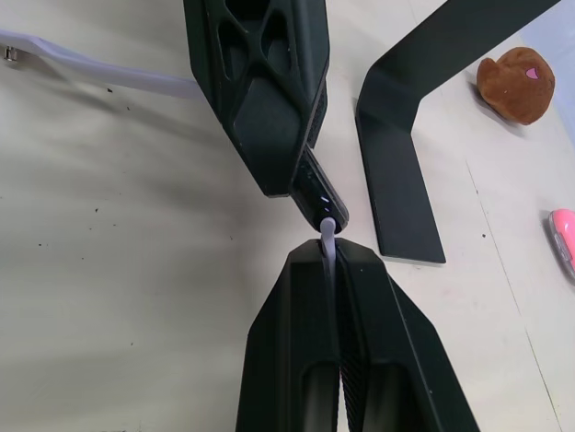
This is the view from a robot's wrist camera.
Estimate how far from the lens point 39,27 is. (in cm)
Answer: 12.6 centimeters, roughly.
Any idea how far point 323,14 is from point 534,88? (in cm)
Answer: approx 40.1 centimeters
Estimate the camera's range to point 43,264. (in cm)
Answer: It's roughly 10.2 centimeters from the lens.
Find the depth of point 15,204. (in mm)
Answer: Roughly 104 millimeters.
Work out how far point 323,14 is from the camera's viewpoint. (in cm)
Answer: Maybe 7.6 centimeters.
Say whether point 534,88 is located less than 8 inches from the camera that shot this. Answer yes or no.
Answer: no
